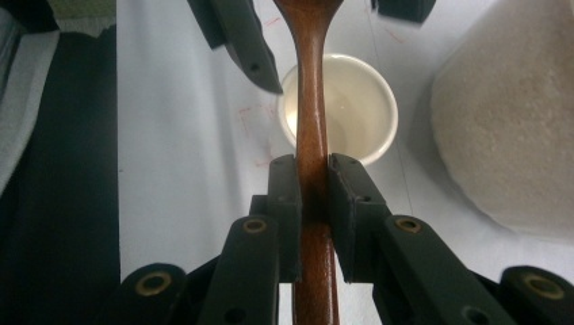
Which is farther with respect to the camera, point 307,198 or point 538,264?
point 538,264

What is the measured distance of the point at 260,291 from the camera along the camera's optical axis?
0.051 meters

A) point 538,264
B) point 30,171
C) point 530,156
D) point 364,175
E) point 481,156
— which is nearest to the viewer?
point 364,175

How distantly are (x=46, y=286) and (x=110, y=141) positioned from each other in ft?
0.390

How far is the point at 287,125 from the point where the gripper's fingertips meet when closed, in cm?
4.2

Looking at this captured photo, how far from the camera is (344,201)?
77 millimetres

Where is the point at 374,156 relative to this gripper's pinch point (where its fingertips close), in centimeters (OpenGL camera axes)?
(3.5, 0.9, -3.3)

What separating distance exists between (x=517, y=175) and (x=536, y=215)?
0.030m

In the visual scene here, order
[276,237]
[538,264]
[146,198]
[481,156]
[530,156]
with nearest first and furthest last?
[276,237], [530,156], [481,156], [146,198], [538,264]

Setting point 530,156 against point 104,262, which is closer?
point 530,156

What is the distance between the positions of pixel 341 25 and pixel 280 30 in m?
0.052

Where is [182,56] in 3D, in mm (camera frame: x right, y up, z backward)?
(-78, 79, -218)

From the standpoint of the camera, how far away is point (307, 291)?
86 mm

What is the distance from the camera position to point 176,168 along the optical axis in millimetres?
200

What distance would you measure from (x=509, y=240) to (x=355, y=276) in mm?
210

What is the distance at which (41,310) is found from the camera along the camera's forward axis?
0.209 metres

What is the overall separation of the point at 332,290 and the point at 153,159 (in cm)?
15.8

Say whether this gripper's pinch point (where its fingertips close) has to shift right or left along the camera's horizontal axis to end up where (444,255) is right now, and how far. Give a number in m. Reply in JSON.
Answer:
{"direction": "right", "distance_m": 0.023}

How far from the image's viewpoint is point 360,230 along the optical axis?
0.073 m

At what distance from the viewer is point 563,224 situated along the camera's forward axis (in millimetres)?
154

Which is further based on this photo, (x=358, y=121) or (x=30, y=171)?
(x=30, y=171)

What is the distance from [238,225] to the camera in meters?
0.070

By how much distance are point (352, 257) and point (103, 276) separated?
223 mm

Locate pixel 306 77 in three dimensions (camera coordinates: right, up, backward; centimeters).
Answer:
(0.7, 2.8, -9.7)

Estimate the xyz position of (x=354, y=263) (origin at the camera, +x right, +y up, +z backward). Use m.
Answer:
(0.017, -0.026, -0.075)

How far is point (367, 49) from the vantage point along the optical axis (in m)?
0.242

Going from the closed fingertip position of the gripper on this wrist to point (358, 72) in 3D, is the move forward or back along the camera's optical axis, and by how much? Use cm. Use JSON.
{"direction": "forward", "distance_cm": 4.8}
